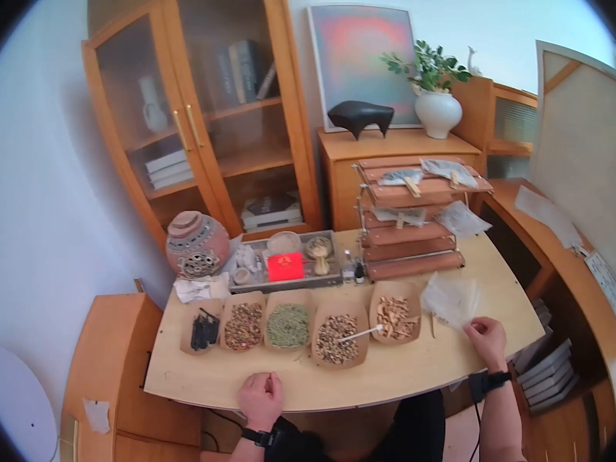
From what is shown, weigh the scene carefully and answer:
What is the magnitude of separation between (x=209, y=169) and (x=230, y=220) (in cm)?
23.7

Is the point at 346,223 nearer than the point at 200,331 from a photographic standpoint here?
No

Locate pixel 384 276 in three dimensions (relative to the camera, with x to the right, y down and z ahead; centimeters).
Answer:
(19.6, 11.7, 58.2)

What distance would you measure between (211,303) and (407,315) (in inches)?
19.87

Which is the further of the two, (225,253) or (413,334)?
(225,253)

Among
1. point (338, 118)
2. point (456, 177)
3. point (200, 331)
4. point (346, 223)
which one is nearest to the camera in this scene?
point (456, 177)

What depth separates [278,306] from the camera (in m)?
0.575

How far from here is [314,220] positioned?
96.4cm

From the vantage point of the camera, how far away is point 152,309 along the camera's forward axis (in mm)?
785

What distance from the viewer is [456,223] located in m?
0.493

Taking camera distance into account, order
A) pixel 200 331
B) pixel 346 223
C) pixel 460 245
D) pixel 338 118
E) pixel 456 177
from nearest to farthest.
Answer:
pixel 456 177 < pixel 200 331 < pixel 460 245 < pixel 338 118 < pixel 346 223

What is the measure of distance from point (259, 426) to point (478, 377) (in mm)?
462

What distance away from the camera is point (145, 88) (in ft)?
2.188

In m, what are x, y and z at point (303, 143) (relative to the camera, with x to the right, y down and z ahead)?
(-0.016, -0.295, 0.766)

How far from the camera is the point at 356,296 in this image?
574 millimetres

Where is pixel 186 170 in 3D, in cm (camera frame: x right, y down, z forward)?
(-46.1, -23.1, 79.4)

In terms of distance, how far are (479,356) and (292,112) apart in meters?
0.847

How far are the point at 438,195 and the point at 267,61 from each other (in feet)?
2.230

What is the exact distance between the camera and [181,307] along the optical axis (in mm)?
596

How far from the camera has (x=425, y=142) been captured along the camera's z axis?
0.826 meters

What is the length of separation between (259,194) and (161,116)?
0.588 m

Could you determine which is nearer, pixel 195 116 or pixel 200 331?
pixel 200 331

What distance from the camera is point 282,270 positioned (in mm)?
629
